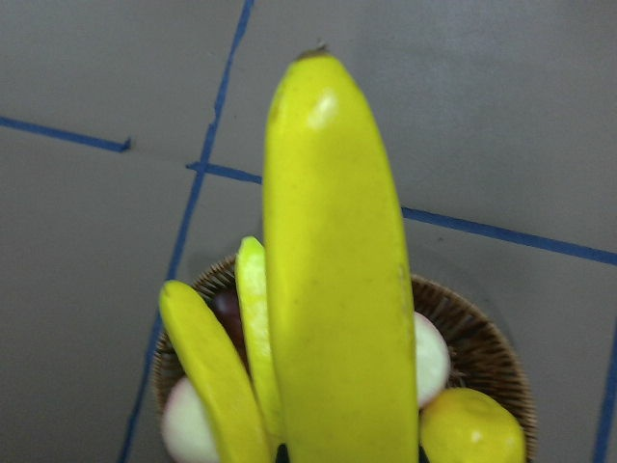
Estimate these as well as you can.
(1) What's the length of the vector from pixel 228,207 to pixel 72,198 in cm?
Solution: 17.4 cm
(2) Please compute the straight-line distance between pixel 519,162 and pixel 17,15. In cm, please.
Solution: 57.2 cm
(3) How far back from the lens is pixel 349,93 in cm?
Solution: 12.5 cm
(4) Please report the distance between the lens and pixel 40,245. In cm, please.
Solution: 47.2 cm
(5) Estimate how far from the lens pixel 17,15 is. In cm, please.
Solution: 51.5 cm
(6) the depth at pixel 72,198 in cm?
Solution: 47.3 cm
